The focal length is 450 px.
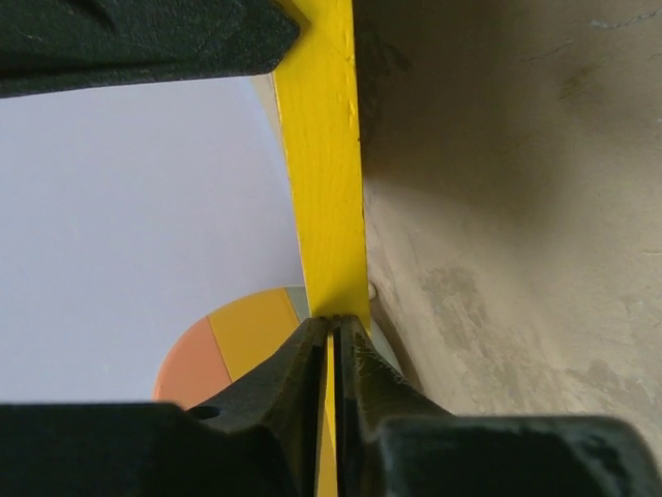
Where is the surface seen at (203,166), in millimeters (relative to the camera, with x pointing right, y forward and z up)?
(-178, 632, 115)

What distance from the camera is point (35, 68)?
3.49 inches

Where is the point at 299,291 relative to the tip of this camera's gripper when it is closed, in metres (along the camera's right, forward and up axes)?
(-0.032, 0.305, -0.017)

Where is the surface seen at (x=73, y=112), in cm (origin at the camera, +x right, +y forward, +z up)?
(-34.0, 60.6, 18.0)

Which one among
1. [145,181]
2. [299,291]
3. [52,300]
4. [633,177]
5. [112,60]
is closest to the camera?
[112,60]

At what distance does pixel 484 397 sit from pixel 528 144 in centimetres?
22.0

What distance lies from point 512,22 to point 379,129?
0.529 ft

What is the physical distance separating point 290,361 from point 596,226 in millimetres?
182

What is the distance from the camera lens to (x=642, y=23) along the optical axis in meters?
0.164

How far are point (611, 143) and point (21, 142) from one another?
25.69 inches

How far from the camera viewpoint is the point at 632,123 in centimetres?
17.9

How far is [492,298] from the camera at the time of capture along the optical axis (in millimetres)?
306

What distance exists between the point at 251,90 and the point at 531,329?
0.550m

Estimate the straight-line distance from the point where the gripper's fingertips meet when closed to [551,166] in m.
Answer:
0.153

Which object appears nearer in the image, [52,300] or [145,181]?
[52,300]

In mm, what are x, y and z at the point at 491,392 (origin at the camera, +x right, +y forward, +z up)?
(129, 348, -116)

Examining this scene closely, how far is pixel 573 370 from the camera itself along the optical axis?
0.258 meters

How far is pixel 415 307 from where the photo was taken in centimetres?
41.9

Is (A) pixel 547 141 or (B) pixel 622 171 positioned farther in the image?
(A) pixel 547 141

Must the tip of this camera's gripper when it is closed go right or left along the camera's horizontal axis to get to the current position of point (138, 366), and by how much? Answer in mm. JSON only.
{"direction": "left", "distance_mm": 237}

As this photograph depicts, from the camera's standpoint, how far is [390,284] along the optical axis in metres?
0.451

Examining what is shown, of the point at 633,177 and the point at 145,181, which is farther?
the point at 145,181

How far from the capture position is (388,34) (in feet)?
1.028

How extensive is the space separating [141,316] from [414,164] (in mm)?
407

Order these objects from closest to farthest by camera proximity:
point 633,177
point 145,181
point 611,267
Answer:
point 633,177 → point 611,267 → point 145,181

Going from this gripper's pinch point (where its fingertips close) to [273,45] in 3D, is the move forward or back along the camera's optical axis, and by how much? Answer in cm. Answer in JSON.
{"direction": "back", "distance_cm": 5.3}

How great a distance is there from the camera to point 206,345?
0.422 meters
